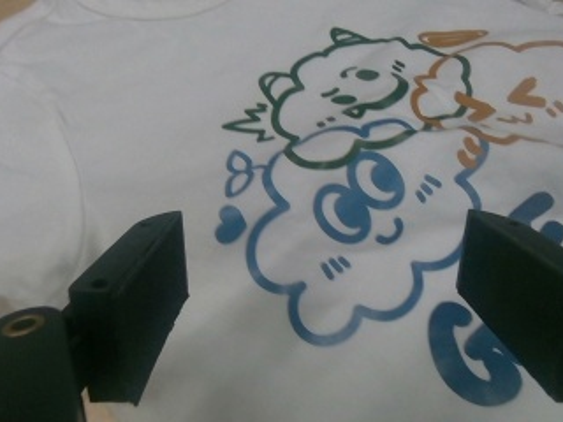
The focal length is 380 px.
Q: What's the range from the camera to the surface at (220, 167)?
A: 178mm.
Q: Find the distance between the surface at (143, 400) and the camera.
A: Close to 132mm.
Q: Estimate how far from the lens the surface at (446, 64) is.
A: 216mm.
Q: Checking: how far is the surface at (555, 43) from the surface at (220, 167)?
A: It comes to 215mm.
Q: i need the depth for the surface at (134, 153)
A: It's about 180mm away.
